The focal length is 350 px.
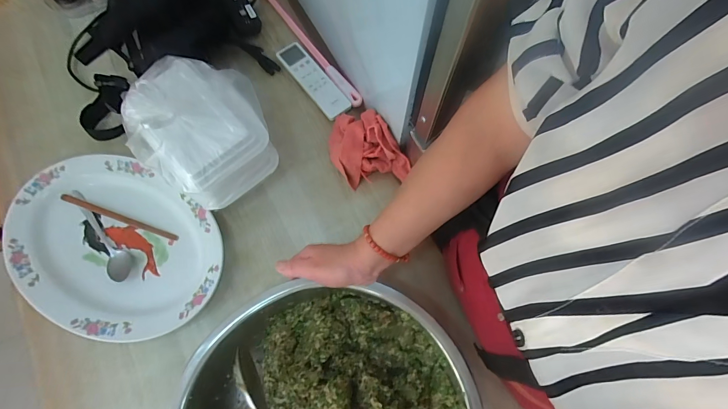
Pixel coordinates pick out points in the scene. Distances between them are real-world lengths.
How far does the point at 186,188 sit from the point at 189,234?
0.343 feet

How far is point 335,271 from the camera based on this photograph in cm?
40.1

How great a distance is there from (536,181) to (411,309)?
252 mm

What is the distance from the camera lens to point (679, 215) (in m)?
0.16

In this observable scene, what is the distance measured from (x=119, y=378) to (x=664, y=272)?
0.64 meters

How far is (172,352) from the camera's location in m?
0.51

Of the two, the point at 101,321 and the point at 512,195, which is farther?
the point at 101,321

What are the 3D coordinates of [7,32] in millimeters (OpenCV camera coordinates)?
(-688, -332, 673)

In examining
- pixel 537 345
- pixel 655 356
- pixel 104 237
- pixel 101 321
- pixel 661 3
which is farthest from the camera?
pixel 104 237

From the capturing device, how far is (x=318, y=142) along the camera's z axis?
61.6 cm

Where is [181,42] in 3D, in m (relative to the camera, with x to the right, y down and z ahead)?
(-0.319, -0.283, 0.608)

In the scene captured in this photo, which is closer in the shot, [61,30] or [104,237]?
[104,237]

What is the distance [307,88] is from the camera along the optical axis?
655 mm

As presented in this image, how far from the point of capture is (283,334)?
469mm

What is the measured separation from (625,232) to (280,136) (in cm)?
53.4

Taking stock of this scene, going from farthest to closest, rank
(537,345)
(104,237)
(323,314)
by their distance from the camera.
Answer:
(104,237) > (323,314) > (537,345)

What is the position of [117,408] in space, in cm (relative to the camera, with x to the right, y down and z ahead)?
(-34.9, 28.9, 49.5)

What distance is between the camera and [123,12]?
589mm

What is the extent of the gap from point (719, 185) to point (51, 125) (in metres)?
0.93

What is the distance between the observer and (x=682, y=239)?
164mm

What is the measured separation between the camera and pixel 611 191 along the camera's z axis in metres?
0.20

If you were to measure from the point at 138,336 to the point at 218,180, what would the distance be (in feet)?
0.81

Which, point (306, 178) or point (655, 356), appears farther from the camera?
point (306, 178)
